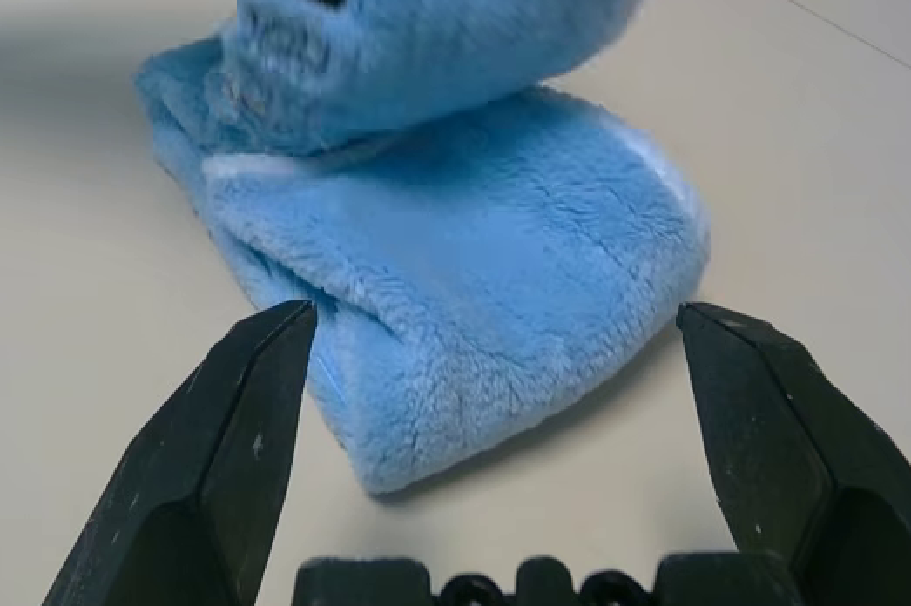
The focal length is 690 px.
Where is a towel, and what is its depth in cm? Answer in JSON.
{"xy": [488, 255], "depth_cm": 19.3}
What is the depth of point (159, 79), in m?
0.238
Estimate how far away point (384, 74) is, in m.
0.188
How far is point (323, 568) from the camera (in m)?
0.064
